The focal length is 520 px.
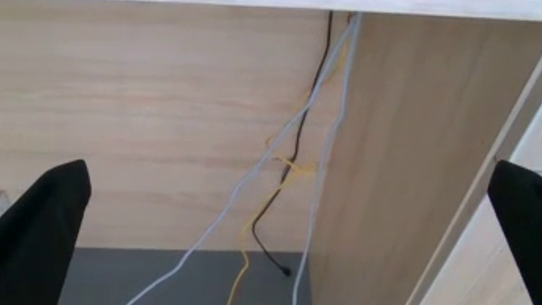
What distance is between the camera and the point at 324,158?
3.542ft

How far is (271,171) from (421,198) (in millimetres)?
561

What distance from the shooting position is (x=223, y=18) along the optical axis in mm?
879

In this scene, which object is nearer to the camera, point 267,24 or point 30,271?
point 30,271

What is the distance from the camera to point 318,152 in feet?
3.512

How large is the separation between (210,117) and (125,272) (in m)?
0.480

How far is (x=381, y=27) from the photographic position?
760 mm

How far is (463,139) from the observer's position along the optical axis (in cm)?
48.0

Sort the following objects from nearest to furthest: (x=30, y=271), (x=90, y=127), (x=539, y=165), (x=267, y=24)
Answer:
(x=30, y=271)
(x=539, y=165)
(x=267, y=24)
(x=90, y=127)

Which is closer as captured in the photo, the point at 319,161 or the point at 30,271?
the point at 30,271

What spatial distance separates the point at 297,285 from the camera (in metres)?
1.241

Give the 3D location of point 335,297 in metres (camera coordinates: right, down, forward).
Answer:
(0.121, 0.271, 0.968)

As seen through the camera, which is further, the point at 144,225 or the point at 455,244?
the point at 144,225

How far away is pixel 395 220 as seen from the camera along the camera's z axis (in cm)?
65.0

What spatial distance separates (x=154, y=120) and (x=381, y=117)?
0.468 meters

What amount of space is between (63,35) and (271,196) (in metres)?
0.531

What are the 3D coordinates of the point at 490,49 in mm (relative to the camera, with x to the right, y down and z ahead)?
(179, -83, 443)

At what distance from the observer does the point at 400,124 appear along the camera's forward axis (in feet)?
2.171

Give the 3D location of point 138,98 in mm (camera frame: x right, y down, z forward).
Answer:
(-245, -98, 983)

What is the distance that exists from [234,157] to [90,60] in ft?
1.094

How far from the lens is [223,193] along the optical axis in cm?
115.6

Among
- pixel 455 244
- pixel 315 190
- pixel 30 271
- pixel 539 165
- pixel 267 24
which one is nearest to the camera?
pixel 30 271

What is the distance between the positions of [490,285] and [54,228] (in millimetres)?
513
